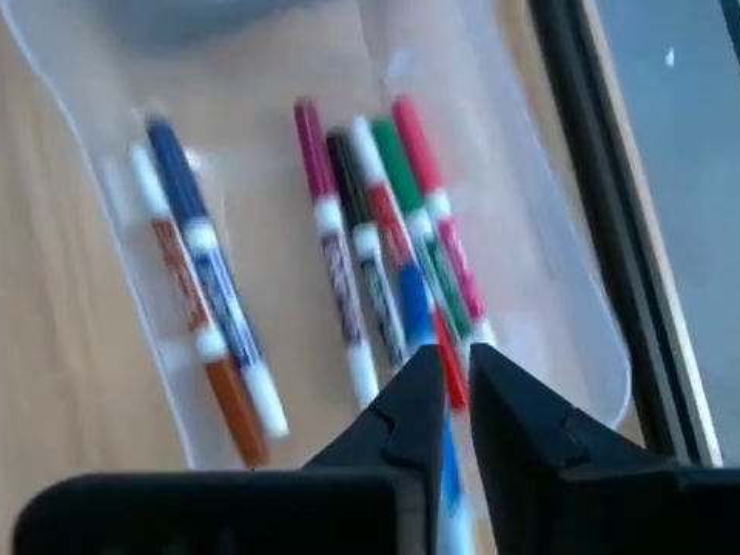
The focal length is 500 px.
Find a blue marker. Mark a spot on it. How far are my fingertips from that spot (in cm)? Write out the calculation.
Where the fingertips would meet: at (459, 364), depth ≈ 10.9 cm
Blue marker: at (188, 208), depth ≈ 19.1 cm
Ahead = object depth - fingertip depth = 19.1 - 10.9 = 8.2 cm
Right of the fingertips ≈ -9.5 cm
Down from the fingertips ≈ -4.5 cm
Total distance = sqrt(ahead^2 + right^2 + down^2) = sqrt(8.2^2 + (-9.5)^2 + (-4.5)^2) = 13.3 cm
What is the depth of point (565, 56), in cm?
24.9
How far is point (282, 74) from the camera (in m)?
0.22
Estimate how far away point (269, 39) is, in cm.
22.2
